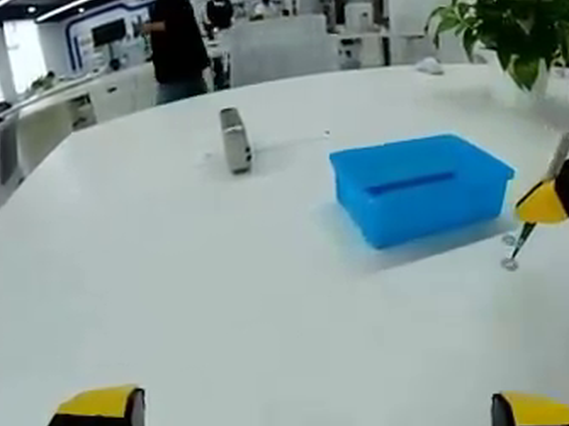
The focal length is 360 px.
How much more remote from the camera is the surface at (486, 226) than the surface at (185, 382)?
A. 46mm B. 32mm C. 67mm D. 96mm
D
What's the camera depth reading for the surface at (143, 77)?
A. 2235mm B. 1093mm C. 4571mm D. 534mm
A
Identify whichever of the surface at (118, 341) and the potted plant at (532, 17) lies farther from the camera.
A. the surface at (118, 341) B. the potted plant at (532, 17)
B
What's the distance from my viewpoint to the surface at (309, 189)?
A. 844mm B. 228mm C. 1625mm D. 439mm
D
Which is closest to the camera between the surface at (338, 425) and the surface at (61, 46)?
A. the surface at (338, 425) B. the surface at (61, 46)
A
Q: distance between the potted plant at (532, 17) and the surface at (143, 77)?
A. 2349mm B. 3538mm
A
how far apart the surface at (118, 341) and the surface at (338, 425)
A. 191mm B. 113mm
A
